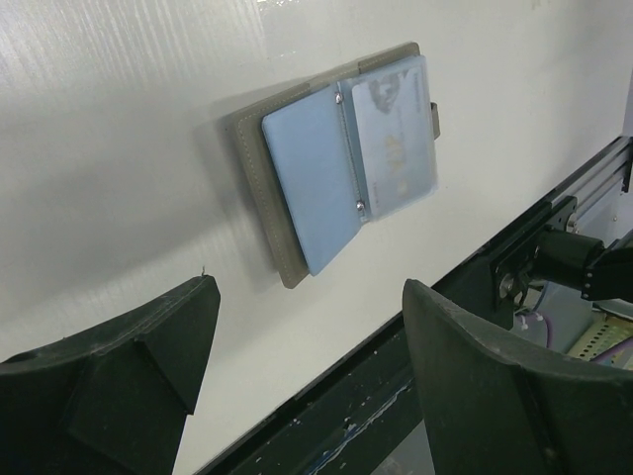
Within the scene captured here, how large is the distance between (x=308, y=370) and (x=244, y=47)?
0.214 metres

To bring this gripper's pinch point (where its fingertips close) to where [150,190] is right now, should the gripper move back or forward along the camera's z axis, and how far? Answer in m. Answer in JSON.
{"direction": "forward", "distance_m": 0.034}

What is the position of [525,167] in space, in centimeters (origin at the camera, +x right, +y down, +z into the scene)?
(21.9, -7.9, 41.1)

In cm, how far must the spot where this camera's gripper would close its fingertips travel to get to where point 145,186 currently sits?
9.4

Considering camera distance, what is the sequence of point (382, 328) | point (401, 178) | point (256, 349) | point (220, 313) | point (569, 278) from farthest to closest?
point (569, 278) → point (382, 328) → point (401, 178) → point (256, 349) → point (220, 313)

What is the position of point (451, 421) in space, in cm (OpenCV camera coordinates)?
(3.1, 4.3, 9.2)

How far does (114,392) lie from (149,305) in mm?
35

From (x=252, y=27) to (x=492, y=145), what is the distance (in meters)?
0.255

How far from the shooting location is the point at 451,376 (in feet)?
0.301

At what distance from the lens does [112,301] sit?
0.185m

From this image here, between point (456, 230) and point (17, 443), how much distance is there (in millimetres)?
348

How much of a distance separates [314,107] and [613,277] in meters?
0.357

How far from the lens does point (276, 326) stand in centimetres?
25.3

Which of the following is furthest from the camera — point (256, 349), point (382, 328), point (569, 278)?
point (569, 278)

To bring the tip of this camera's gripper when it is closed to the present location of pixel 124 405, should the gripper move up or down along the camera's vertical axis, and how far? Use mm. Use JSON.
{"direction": "down", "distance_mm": 19}

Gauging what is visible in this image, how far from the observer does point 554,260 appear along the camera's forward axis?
43.6cm

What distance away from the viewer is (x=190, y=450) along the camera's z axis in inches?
9.31

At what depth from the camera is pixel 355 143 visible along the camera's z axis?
0.793 ft

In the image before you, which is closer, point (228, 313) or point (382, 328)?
point (228, 313)

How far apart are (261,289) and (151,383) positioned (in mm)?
144

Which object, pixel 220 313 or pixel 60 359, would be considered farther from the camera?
pixel 220 313

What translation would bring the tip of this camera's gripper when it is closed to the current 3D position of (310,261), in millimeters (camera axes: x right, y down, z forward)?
(-2, -4, 75)

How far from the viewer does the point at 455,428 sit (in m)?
0.089

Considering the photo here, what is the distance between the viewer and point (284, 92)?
0.208 m

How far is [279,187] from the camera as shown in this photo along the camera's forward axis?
208 millimetres

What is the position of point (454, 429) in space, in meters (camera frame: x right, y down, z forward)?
(0.031, 0.044, 0.090)

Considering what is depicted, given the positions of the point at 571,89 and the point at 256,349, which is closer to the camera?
the point at 256,349
